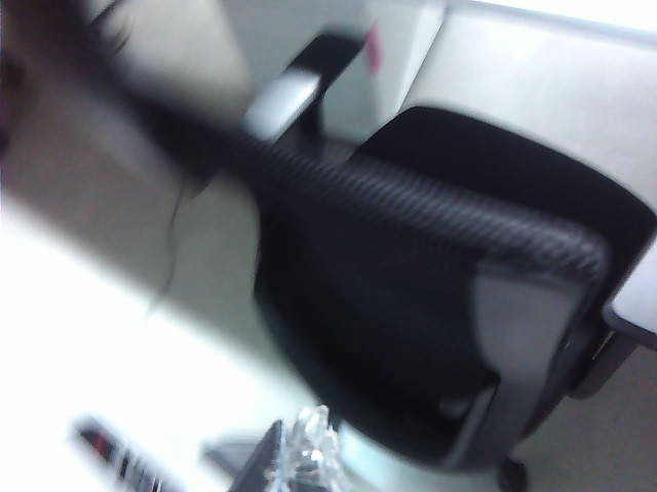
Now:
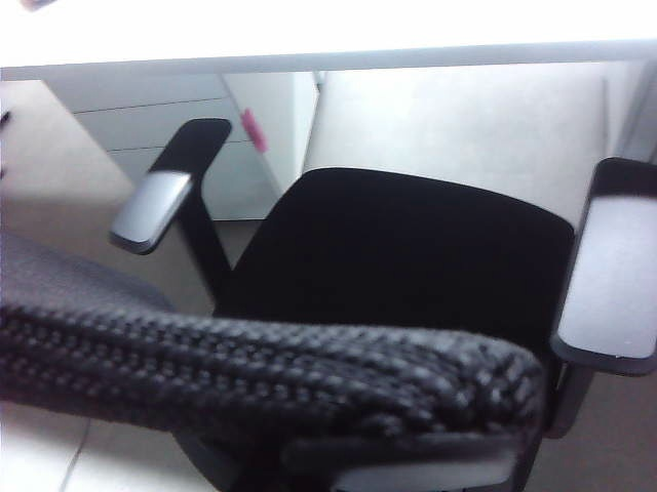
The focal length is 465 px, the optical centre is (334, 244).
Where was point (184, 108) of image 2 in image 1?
[314, 17]
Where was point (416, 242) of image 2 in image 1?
[503, 194]
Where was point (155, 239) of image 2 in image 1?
[278, 135]
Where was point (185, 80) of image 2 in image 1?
out of view
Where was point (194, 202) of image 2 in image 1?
[314, 110]
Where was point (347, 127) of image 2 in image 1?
[459, 68]
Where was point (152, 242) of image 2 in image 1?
[275, 137]
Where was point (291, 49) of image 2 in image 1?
out of view
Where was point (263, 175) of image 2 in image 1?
[368, 99]
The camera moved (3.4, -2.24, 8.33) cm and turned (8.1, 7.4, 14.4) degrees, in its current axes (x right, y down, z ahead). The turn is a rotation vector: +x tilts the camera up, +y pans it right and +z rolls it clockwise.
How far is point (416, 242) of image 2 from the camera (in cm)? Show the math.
Same point in image 1: (503, 194)
Lens distortion: small
With the camera's turn undone = (503, 194) rotated by (-8.1, -7.4, -14.4) degrees = (428, 229)
Parallax in y = 229 - 242 = -13 px
Pixels from centre = 229 - 244 = -15 px
Depth = (focal length * move down - pixels from centre * move ahead) / parallax = (465 * (-2.24) - (-15) * 8.33) / (-13) = (-1041.6 - (-124.95)) / (-13) = -916.65 / (-13) = 70.5 cm
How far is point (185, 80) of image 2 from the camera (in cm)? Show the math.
Same point in image 1: out of view, so can't triangulate
Depth by eye: about 96.2 cm
